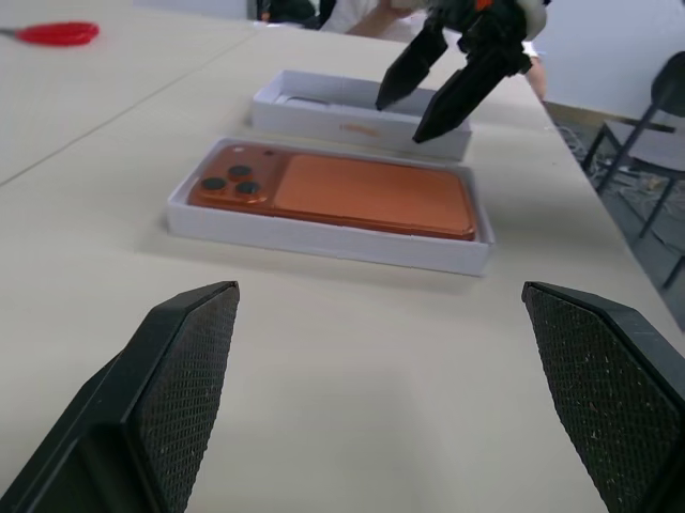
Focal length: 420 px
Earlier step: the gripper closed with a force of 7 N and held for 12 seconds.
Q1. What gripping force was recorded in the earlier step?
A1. The recorded gripping force was 7 N.

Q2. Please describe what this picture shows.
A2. A gripper's two dark jaws frame a pale table on which an orange smartphone lies in a shallow white box, with another white box and a second dark gripper behind it.

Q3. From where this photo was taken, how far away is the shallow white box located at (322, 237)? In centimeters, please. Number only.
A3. 22.3

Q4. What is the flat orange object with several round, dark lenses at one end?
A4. A smartphone

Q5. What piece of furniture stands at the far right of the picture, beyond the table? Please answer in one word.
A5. Chair

